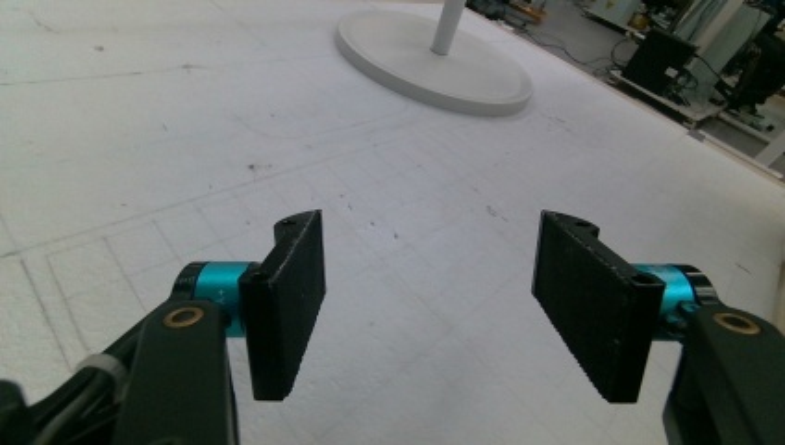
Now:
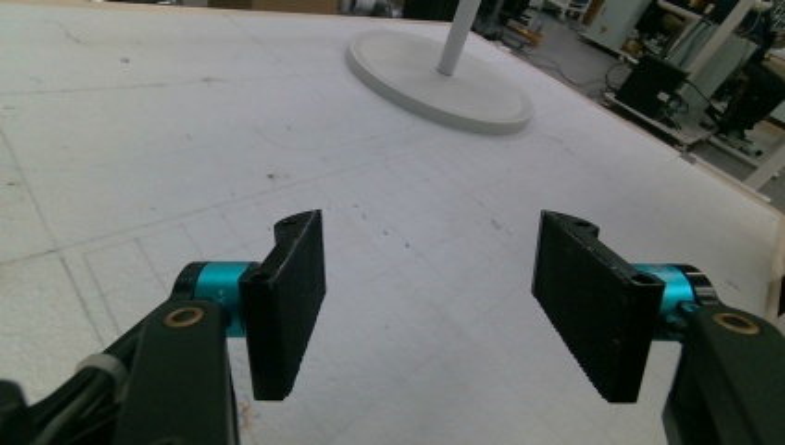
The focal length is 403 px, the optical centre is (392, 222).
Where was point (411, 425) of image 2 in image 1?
[396, 429]
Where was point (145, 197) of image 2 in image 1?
[116, 193]
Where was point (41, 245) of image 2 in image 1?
[0, 248]
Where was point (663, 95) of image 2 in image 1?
[671, 71]
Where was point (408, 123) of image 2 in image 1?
[399, 106]
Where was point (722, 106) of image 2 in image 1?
[733, 80]
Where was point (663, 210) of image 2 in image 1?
[670, 191]
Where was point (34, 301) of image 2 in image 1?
out of view
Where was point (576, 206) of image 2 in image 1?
[577, 189]
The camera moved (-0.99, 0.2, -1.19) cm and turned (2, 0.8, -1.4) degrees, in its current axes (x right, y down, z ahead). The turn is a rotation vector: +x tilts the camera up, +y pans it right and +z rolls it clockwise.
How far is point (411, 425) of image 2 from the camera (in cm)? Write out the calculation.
In image 1: (396, 429)
Lens distortion: small
Without the rotation = (396, 429) rotated by (-2, -0.8, 1.4) degrees = (385, 447)
Shift in x = 385 - 411 = -26 px
Pixels from centre = 385 - 392 = -7 px
Depth = (focal length * move right - pixels from centre * move ahead) / shift = (403 * (-0.99) - (-7) * (-1.19)) / (-26) = (-398.97 - 8.33) / (-26) = -407.3 / (-26) = 15.7 cm
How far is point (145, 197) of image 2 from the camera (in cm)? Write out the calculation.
In image 1: (116, 193)
Lens distortion: small
Without the rotation = (116, 193) rotated by (-2, -0.8, 1.4) degrees = (109, 200)
Shift in x = 109 - 145 = -36 px
Pixels from centre = 109 - 392 = -283 px
Depth = (focal length * move right - pixels from centre * move ahead) / shift = (403 * (-0.99) - (-283) * (-1.19)) / (-36) = (-398.97 - 336.77) / (-36) = -735.74 / (-36) = 20.4 cm
